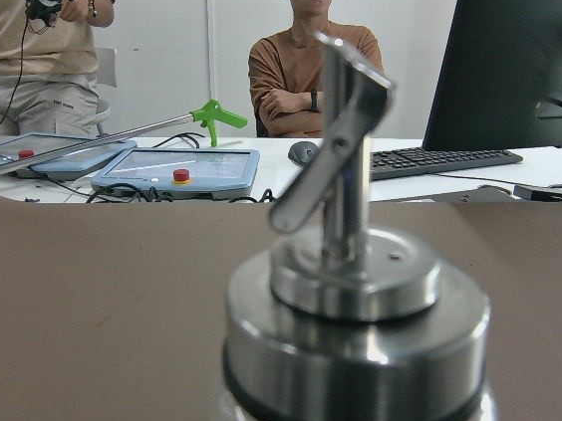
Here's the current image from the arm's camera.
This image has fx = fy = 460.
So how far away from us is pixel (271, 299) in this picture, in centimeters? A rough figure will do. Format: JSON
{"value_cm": 18}
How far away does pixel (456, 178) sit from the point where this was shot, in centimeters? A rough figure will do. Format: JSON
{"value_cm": 99}
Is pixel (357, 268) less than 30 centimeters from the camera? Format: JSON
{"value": true}
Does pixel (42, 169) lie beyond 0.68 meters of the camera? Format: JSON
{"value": true}
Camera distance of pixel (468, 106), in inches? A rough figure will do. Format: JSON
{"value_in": 26}
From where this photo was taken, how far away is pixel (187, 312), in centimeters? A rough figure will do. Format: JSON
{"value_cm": 38}
